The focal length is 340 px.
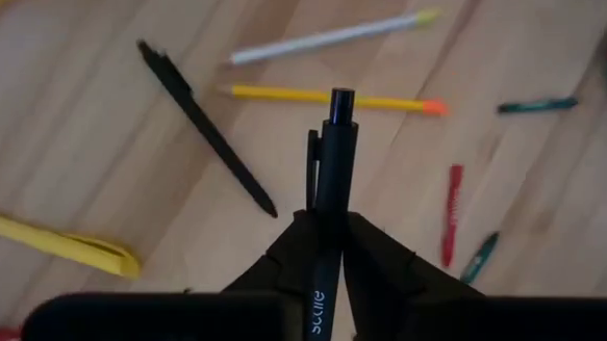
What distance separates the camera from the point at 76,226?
0.696 feet

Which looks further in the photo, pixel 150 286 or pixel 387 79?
pixel 387 79

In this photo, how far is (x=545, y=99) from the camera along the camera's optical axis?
0.309 metres

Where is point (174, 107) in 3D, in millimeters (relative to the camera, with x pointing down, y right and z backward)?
(-42, -86, -225)

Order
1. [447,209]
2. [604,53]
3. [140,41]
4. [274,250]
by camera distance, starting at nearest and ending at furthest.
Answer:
[274,250], [140,41], [447,209], [604,53]

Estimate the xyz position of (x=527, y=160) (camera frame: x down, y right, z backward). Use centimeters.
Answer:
(-0.9, 20.6, -30.7)

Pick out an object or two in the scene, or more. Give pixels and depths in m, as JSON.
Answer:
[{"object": "whitish pencil", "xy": [327, 37], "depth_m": 0.247}, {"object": "yellow pencil", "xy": [307, 97], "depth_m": 0.244}, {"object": "black pen", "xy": [327, 171], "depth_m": 0.097}]

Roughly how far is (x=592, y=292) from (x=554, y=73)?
0.226m

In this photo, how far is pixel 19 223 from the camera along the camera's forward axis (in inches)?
7.84

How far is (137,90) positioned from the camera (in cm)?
21.8

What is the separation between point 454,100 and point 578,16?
0.161 metres

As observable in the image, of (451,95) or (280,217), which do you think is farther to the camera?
(451,95)

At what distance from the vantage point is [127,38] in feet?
0.706

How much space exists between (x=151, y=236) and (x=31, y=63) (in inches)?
5.00

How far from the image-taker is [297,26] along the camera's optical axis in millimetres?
245

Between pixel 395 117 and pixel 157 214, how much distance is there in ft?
0.624

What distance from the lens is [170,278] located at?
0.229 m

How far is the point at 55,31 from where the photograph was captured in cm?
20.4
